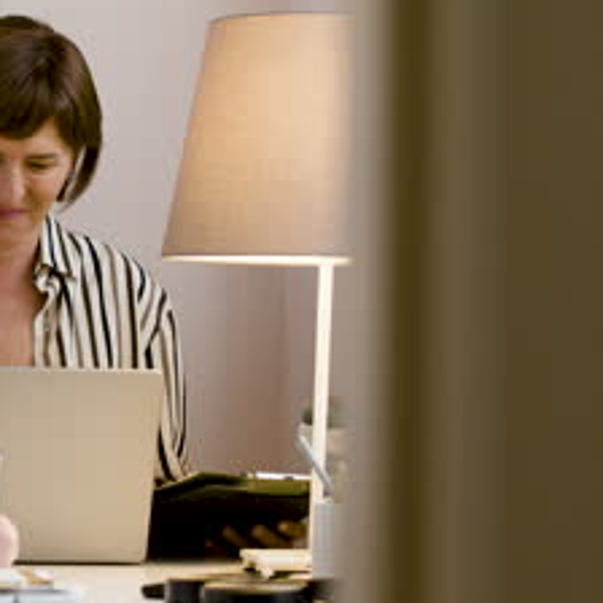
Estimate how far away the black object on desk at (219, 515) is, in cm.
351.7
